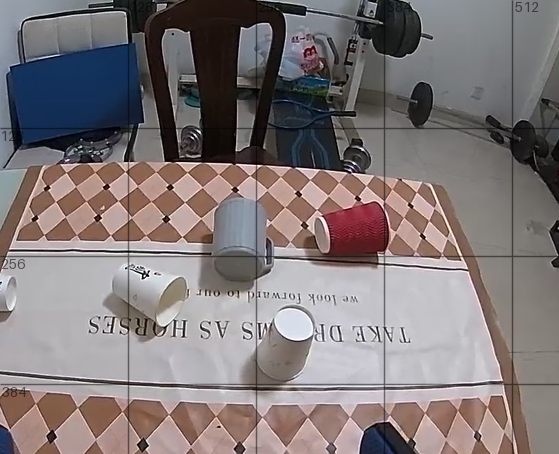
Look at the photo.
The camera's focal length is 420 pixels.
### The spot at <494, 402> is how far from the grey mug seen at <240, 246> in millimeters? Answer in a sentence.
I'd say 467 mm.

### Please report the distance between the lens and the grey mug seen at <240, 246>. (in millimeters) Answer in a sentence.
Its depth is about 584 mm.

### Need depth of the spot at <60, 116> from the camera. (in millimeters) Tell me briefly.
1250 mm.

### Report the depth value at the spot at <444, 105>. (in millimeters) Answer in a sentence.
It's about 2763 mm away.

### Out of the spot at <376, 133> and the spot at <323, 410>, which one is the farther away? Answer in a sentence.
I'd go with the spot at <376, 133>.

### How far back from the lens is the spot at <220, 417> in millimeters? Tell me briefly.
Approximately 482 mm.

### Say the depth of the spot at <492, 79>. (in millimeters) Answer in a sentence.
It's about 2594 mm away.

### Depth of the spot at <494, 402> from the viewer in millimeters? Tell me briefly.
Roughly 564 mm.

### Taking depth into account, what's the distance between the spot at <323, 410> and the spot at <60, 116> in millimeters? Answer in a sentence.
The distance is about 1241 mm.

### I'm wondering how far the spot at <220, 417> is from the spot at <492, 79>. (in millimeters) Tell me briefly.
Somewhere around 2963 mm.

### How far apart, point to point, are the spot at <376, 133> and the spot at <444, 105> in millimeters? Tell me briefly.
Close to 758 mm.

